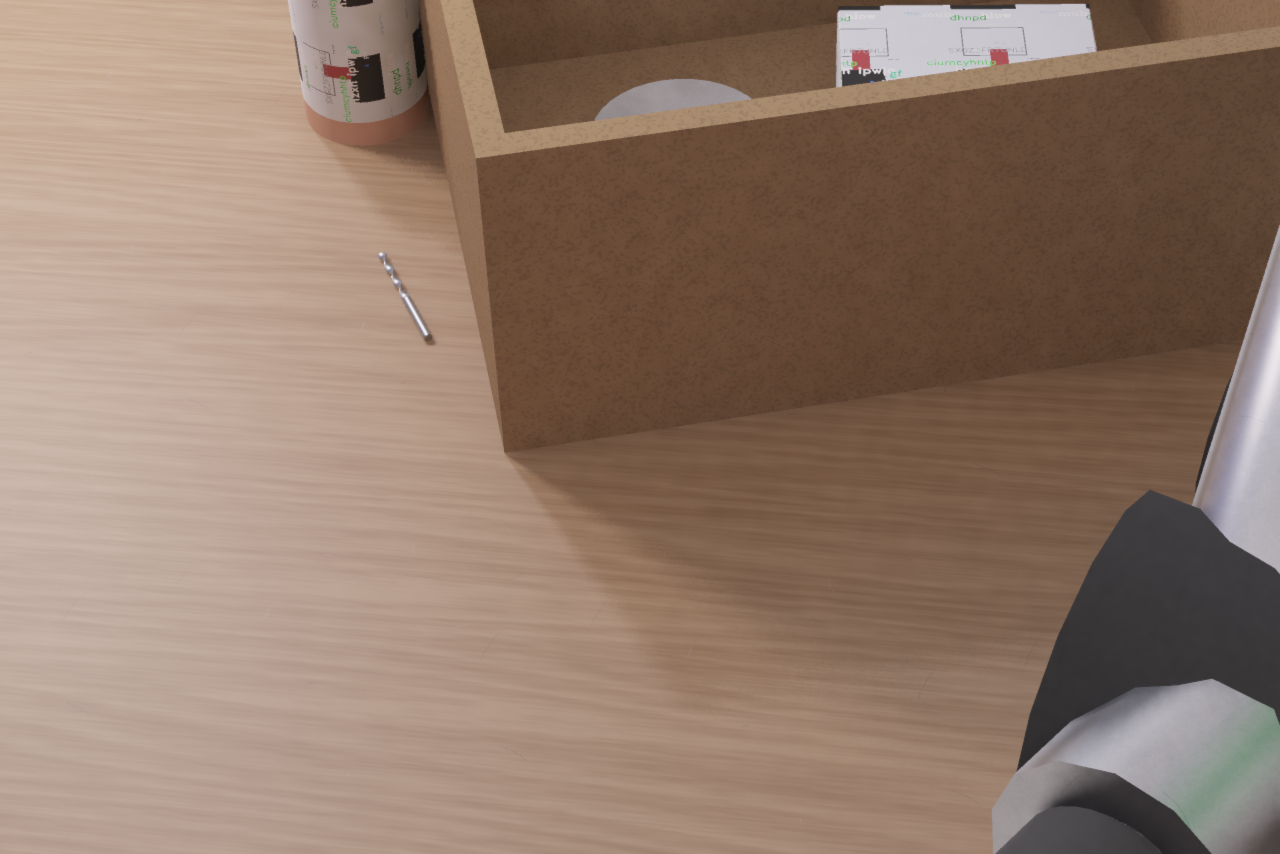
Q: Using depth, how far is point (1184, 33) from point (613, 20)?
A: 0.30 m
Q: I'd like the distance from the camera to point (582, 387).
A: 1.10 m
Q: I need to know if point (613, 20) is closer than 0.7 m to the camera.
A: No
